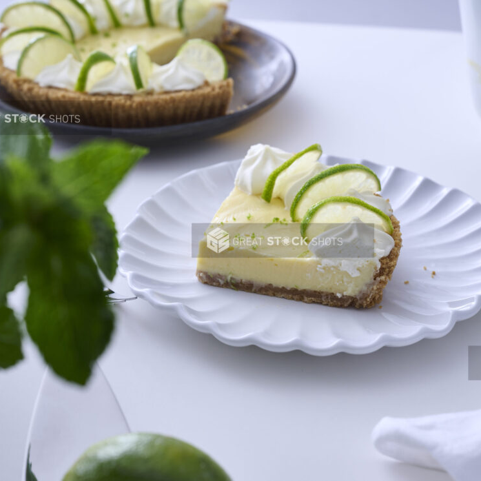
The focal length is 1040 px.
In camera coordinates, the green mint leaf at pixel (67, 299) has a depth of 33.6 centimetres.
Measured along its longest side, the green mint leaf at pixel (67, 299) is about 5.7 centimetres.
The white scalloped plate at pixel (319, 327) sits 54.0 centimetres from the camera.
